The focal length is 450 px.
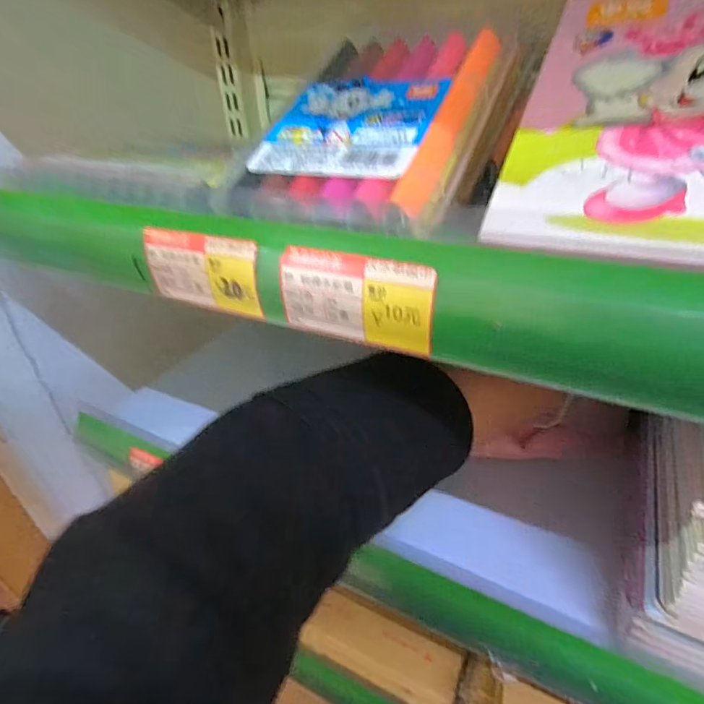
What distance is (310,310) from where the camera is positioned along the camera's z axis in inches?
7.72

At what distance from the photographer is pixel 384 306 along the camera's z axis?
178 mm

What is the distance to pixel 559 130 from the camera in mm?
176

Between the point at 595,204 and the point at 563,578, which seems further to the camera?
the point at 563,578

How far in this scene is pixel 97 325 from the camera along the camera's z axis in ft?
1.604

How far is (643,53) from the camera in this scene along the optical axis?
18.7 cm

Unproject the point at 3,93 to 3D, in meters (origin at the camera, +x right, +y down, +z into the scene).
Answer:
(-0.305, -0.226, 0.397)

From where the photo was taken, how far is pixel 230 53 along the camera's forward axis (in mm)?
465

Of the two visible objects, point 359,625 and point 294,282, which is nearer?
point 294,282

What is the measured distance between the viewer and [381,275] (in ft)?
0.571

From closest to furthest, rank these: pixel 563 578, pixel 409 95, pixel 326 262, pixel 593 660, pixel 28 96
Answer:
pixel 326 262 < pixel 409 95 < pixel 593 660 < pixel 563 578 < pixel 28 96

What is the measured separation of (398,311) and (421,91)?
0.114 m

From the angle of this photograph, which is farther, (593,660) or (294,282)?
(593,660)

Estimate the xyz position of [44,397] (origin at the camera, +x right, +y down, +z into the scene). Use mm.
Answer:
(-291, 43, 428)

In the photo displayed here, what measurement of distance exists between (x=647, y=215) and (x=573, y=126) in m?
0.054

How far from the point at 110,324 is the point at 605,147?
49.2 cm

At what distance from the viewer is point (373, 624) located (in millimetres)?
437

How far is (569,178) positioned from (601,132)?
1.05 inches

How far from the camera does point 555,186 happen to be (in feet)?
0.530

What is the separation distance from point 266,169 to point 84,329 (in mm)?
369

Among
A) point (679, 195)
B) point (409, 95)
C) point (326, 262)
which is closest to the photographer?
point (679, 195)

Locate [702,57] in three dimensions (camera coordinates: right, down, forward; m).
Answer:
(0.136, -0.114, 0.176)

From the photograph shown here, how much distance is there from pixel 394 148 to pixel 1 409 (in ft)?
1.350
